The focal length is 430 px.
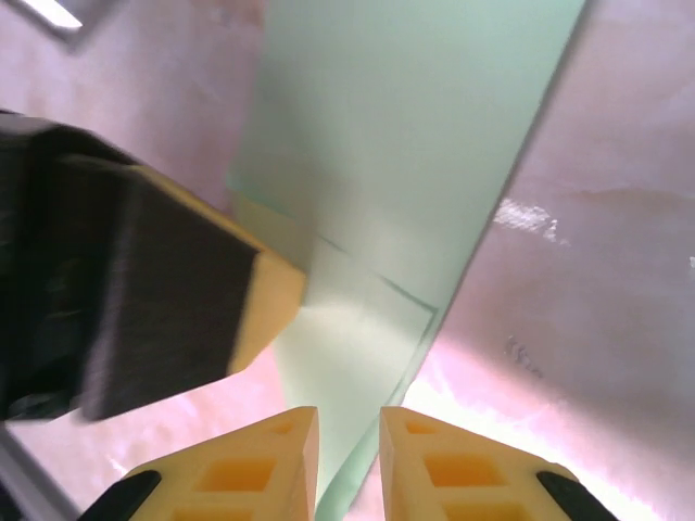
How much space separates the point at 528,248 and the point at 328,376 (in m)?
0.077

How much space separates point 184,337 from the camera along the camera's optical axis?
0.099 metres

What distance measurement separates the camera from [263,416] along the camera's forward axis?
0.537ft

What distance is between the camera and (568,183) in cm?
10.4

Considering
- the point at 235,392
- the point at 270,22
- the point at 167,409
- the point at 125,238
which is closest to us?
the point at 125,238

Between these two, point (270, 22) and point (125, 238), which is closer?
point (125, 238)

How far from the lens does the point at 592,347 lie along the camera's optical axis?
105mm

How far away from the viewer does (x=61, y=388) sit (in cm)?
9.1

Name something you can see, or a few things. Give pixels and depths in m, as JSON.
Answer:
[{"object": "light green paper", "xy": [413, 130], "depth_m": 0.123}]

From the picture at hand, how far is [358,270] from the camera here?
0.136 meters

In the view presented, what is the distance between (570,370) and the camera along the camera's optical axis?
0.108 metres

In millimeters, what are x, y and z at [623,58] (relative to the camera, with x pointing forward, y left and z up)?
(96, -63, 47)

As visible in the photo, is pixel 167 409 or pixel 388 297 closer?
pixel 388 297

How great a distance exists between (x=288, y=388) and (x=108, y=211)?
3.73 inches

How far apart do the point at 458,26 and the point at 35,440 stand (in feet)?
1.053

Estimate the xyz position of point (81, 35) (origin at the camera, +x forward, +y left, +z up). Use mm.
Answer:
(198, 125, 108)

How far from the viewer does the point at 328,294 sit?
143mm

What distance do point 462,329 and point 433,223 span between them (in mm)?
31
